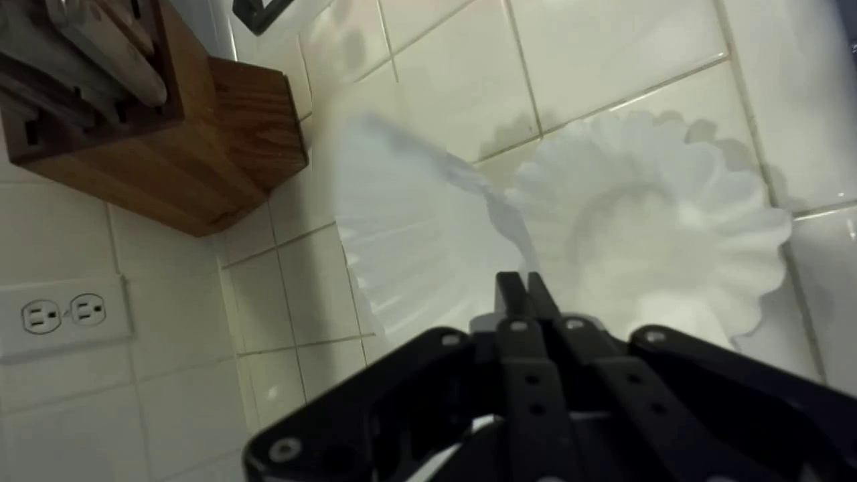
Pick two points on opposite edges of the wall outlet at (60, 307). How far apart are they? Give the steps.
Actual size ≈ 7.4 cm
Endpoints: (57, 281), (66, 350)
Size in the image = sqrt((66 - 57)^2 + (350 - 281)^2) = 70 px
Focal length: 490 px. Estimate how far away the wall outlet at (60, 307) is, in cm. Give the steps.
Depth = focal length * actual size / size in the image = 490 * 7.4 / 70 = 51.8 cm
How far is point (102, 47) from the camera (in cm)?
27.0
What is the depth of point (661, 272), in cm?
28.3
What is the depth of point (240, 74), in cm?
47.5
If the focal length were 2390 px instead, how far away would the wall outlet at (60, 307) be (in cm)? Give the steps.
Depth = focal length * actual size / size in the image = 2390 * 7.4 / 70 = 252.7 cm
